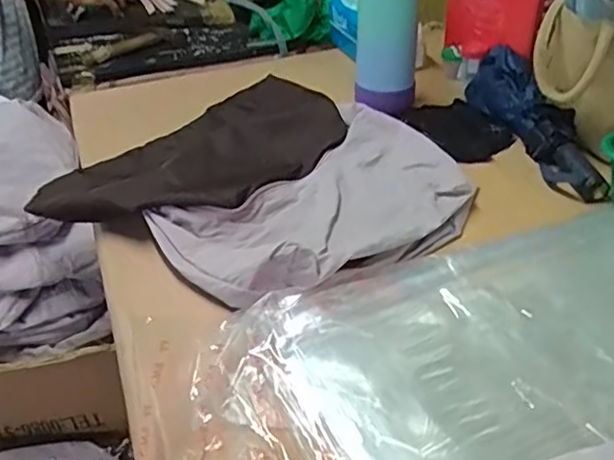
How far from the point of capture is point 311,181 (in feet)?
2.559

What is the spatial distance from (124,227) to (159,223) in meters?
0.062

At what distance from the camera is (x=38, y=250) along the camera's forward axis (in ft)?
2.811

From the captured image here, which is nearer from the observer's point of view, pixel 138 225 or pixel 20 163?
pixel 138 225

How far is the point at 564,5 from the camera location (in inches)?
31.01

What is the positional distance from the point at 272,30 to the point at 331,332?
102.1cm

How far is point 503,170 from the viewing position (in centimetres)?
83.5

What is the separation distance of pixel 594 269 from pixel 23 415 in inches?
28.26

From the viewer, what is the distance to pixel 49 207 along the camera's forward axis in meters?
0.727

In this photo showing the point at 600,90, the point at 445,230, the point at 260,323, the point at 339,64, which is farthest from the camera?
the point at 339,64

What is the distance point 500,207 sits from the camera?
2.497ft

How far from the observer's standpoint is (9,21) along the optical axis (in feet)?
4.546

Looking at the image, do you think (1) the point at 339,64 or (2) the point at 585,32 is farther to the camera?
(1) the point at 339,64

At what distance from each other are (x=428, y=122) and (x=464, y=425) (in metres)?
0.566

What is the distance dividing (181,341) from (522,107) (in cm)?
61.3

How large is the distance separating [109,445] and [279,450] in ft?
1.601

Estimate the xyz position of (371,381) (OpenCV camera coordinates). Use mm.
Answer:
(51, 120, 488)

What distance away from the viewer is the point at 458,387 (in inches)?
19.19

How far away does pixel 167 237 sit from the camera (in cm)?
67.2

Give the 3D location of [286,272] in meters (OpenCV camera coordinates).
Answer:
(-0.020, 0.040, 0.585)

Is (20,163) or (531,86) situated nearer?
(531,86)

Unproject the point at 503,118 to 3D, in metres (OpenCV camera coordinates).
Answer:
(0.293, -0.167, 0.916)

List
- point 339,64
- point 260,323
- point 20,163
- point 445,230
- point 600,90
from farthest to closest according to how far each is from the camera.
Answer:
point 339,64
point 20,163
point 600,90
point 445,230
point 260,323
